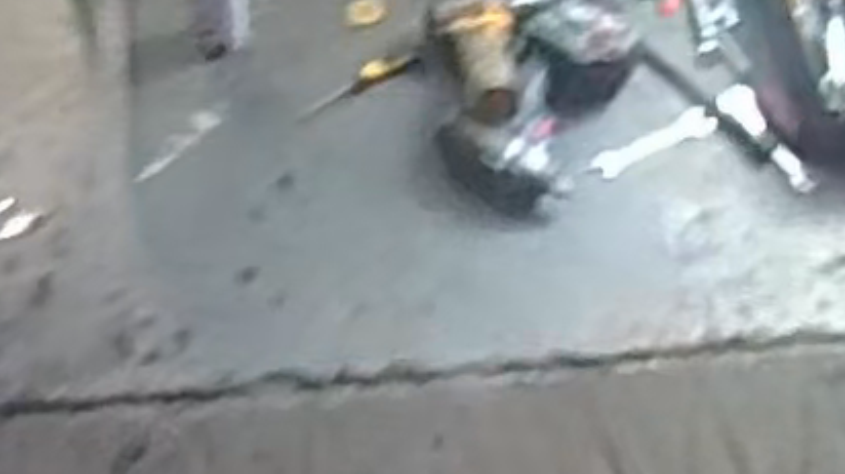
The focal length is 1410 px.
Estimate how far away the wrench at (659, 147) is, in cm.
156.7
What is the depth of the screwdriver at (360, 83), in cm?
160.6
